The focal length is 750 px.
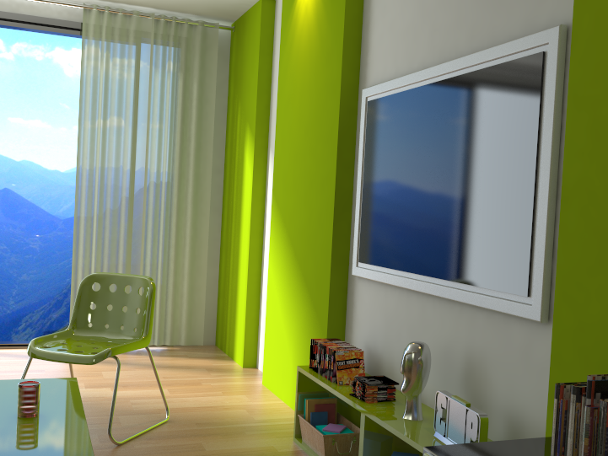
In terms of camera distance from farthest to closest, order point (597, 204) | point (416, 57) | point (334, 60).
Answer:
point (334, 60), point (416, 57), point (597, 204)

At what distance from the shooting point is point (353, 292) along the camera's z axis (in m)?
3.82

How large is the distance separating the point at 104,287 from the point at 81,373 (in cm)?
117

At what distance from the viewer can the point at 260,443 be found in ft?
12.0

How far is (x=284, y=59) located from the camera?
4759 millimetres

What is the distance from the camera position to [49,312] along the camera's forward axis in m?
11.7

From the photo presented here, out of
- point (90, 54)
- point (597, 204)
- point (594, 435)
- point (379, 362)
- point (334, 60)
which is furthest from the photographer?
point (90, 54)

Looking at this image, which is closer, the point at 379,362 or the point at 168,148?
the point at 379,362

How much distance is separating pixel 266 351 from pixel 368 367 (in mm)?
1358

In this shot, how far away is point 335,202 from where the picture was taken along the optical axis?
12.6 feet

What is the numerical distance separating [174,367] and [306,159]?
194 centimetres

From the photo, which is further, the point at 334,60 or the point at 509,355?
the point at 334,60

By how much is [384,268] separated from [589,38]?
5.26 ft

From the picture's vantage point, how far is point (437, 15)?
10.2ft

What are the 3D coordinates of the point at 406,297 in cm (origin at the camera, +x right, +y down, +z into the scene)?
(45, 31, 326)

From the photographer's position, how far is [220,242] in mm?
6203

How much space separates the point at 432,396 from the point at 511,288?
2.43 feet

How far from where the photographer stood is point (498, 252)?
2.56 meters

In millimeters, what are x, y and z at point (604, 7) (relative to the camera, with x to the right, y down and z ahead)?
(823, -606, 2018)

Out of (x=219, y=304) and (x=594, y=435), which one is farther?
(x=219, y=304)

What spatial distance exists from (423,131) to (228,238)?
3067mm

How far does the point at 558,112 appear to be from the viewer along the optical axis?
7.59 ft

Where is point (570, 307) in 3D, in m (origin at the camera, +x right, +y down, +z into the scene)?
(0.76, 0.23, 2.09)
